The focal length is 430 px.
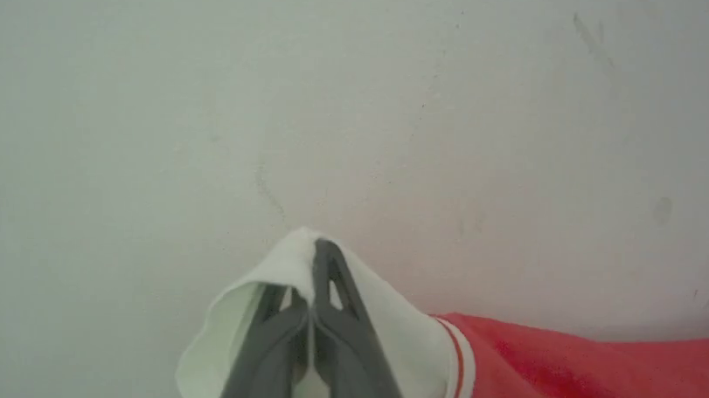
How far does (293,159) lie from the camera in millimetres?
161

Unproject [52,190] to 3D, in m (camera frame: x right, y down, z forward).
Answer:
(-0.114, -0.003, 0.153)

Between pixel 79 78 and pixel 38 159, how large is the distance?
0.035m

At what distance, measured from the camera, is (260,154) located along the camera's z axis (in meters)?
0.159

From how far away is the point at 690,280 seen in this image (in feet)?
0.713

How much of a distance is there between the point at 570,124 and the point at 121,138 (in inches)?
6.77

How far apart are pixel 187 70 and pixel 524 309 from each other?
179 millimetres

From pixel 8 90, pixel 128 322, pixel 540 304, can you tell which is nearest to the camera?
pixel 8 90

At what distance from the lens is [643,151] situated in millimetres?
187

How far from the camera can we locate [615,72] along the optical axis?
173 mm

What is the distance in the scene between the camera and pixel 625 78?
0.573ft

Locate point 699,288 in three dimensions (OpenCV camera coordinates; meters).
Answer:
(0.171, 0.045, 0.220)

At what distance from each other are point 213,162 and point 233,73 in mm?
34

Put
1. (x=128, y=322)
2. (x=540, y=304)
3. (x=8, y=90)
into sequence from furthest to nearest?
(x=540, y=304), (x=128, y=322), (x=8, y=90)

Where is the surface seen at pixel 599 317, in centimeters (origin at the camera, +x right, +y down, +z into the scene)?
(11.9, 5.8, 21.8)

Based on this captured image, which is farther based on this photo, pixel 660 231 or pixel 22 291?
pixel 660 231

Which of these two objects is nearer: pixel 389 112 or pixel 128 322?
pixel 389 112

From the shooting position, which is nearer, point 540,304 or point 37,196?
point 37,196

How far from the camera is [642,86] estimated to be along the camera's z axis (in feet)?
0.581

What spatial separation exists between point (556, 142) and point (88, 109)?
0.177 metres

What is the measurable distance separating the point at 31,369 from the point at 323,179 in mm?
175

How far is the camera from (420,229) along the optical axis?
0.180m

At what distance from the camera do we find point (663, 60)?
175 mm
